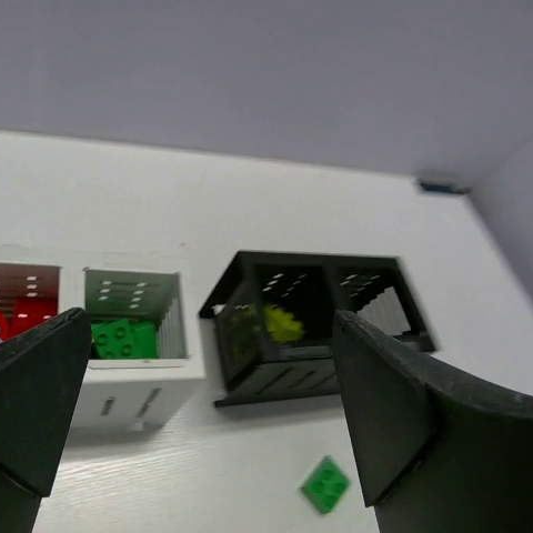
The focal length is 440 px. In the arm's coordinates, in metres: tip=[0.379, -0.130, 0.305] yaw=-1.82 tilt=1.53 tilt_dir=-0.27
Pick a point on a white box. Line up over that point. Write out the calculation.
White box: at (136, 393)
Going straight down, the gripper lands at: (98, 482)
Error right in the image ~ 0.006 m
Error up in the image ~ 0.044 m
Image right, in the arm's axes = (cos(yaw), sin(yaw)) = (cos(-1.82), sin(-1.82)) = (-0.247, -0.969)
Image up, in the arm's axes = (-sin(yaw), cos(yaw)) = (0.969, -0.247)
Move = error right * image right + error up * image up = 0.006 * (-0.247, -0.969) + 0.044 * (0.969, -0.247) = (0.041, -0.017) m
Target = tip + move = (0.379, -0.130) + (0.041, -0.017) = (0.420, -0.147) m
Distance to move = sqrt(0.041**2 + (-0.017)**2) = 0.044 m
Lined up already (within 0.02 m)? 0.044 >= 0.02, so no
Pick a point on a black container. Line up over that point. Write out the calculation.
Black container: at (335, 288)
Going straight down, the gripper lands at: (98, 482)
Error right in the image ~ 0.174 m
Error up in the image ~ 0.157 m
Image right, in the arm's axes = (cos(yaw), sin(yaw)) = (cos(-1.82), sin(-1.82)) = (-0.247, -0.969)
Image up, in the arm's axes = (-sin(yaw), cos(yaw)) = (0.969, -0.247)
Move = error right * image right + error up * image up = 0.174 * (-0.247, -0.969) + 0.157 * (0.969, -0.247) = (0.109, -0.207) m
Target = tip + move = (0.379, -0.130) + (0.109, -0.207) = (0.488, -0.337) m
Distance to move = sqrt(0.109**2 + (-0.207)**2) = 0.234 m
Lined up already (within 0.02 m)? 0.234 >= 0.02, so no
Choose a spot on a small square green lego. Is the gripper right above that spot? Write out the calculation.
Small square green lego: at (325, 485)
Going straight down, the gripper lands at: (98, 482)
Error right in the image ~ 0.212 m
Error up in the image ~ 0.009 m
Image right, in the arm's axes = (cos(yaw), sin(yaw)) = (cos(-1.82), sin(-1.82)) = (-0.247, -0.969)
Image up, in the arm's axes = (-sin(yaw), cos(yaw)) = (0.969, -0.247)
Move = error right * image right + error up * image up = 0.212 * (-0.247, -0.969) + 0.009 * (0.969, -0.247) = (-0.044, -0.208) m
Target = tip + move = (0.379, -0.130) + (-0.044, -0.208) = (0.335, -0.338) m
Distance to move = sqrt((-0.044)**2 + (-0.208)**2) = 0.213 m
Lined up (within 0.02 m)? 0.213 >= 0.02, so no
